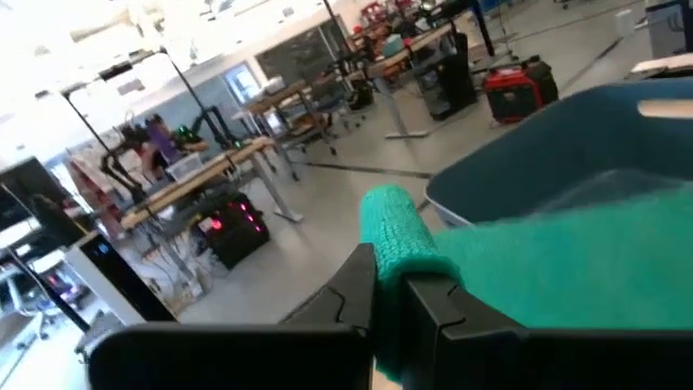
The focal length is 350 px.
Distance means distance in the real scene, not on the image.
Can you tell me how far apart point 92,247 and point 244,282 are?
1147mm

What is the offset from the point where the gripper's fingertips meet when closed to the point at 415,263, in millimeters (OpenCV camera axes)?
(5, -4, -28)

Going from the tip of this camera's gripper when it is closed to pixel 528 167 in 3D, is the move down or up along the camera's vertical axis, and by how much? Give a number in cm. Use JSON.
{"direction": "up", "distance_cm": 5.8}

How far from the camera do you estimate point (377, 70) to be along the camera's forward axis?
10.731 ft

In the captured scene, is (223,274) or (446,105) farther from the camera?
(446,105)

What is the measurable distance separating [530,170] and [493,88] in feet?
8.020

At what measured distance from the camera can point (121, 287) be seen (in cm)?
165.8

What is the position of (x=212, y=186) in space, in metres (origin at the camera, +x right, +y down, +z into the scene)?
(-1.101, -0.089, 2.837)

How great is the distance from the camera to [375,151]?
372.0cm

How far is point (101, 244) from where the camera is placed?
1626 millimetres

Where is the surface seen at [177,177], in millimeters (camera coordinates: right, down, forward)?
(-1297, -157, 2639)

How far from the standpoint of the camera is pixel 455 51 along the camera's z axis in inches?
139.79

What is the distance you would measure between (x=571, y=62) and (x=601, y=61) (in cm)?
29.8

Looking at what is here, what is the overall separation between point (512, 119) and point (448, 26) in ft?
4.556

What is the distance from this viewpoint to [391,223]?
104 millimetres

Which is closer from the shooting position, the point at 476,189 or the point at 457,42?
the point at 476,189

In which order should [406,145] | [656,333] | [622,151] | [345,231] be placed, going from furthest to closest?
1. [406,145]
2. [345,231]
3. [622,151]
4. [656,333]

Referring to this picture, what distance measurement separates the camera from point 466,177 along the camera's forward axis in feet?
1.419

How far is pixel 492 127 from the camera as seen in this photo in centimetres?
281.1

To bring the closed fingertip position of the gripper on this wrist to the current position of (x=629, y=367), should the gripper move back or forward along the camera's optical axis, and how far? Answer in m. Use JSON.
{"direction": "back", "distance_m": 0.074}

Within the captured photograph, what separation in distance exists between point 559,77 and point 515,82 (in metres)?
0.752

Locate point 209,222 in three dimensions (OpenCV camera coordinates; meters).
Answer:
(-1.110, 0.197, 2.792)

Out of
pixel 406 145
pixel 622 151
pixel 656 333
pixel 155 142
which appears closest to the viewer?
pixel 656 333

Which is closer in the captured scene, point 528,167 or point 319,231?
point 528,167

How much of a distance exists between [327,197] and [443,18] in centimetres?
223.2

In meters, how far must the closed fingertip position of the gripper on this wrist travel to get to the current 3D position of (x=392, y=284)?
0.027

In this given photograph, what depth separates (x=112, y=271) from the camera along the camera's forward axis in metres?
1.638
